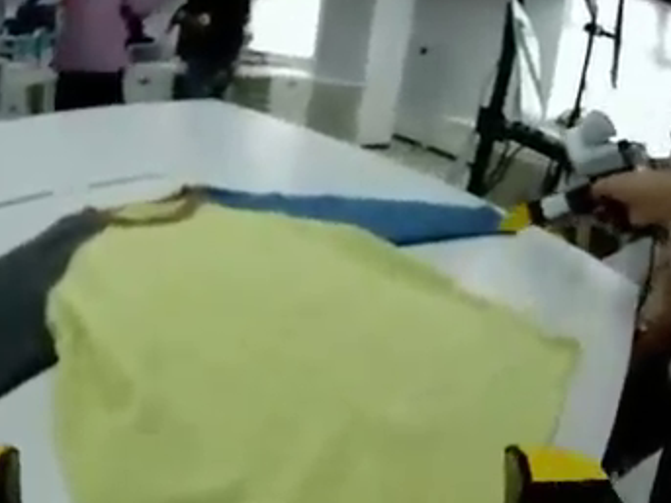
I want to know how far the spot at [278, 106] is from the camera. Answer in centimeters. The distance between the lens and the spot at [278, 106] is 295.7 cm.
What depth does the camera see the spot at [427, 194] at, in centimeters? The spot at [427, 194] has a depth from the camera of 64.0 cm.
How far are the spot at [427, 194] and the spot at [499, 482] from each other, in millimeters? A straight line from the spot at [427, 194] to the spot at [499, 482] would be 498 mm long.
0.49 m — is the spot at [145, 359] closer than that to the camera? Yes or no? Yes.
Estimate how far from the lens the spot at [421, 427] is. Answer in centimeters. The camera sees the spot at [421, 427] at a depth of 22.0 cm.
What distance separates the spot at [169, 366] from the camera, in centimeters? The spot at [169, 366] appears at a camera distance of 21.5 cm.
